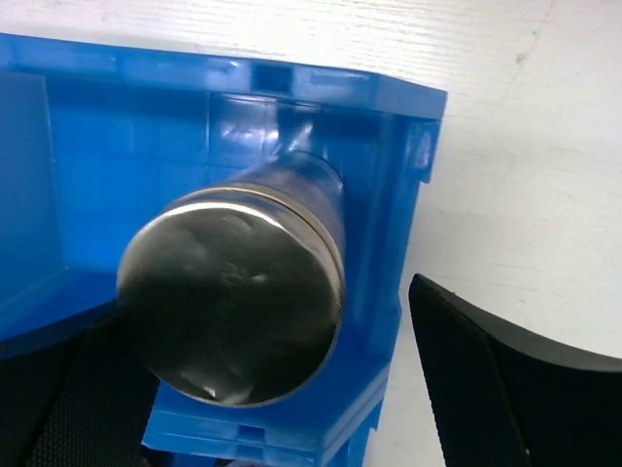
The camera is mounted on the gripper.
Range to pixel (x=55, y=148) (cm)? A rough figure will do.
24

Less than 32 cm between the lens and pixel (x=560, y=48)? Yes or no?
yes

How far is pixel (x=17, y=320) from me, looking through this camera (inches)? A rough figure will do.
8

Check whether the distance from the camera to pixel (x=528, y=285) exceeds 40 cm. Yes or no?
no

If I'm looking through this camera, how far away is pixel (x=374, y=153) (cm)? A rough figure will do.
23

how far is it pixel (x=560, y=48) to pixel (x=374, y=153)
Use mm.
113

